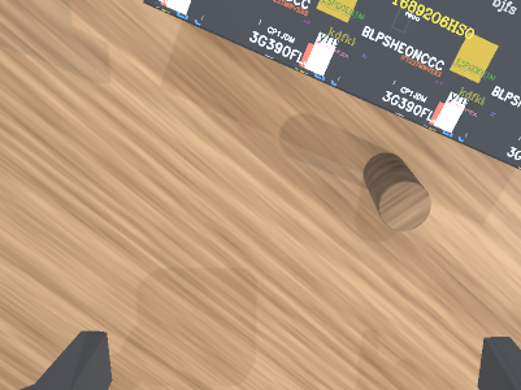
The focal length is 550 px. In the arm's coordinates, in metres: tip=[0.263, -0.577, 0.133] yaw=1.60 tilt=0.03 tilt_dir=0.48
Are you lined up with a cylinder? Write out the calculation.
Cylinder: pixel (396, 193)
Spot straight below the gripper: (291, 187)
Gap right in the image ≈ 0.047 m
Gap up in the image ≈ 0.015 m
Image right, in the arm's axes = (cos(yaw), sin(yaw)) = (cos(1.60), sin(1.60)) = (-0.029, 1.000)
Image up, in the arm's axes = (-sin(yaw), cos(yaw)) = (-1.000, -0.029)
Move = gap right · image right + gap up · image up = 0.047 · (-0.029, 1.000) + 0.015 · (-1.000, -0.029) = (-0.016, 0.047) m
New position = tip + move = (0.263, -0.577) + (-0.016, 0.047) = (0.247, -0.530) m
Length of the move = √((-0.016)² + 0.047²) = 0.050 m
Lined up (within 0.02 m)? 0.050 ≥ 0.02, so no
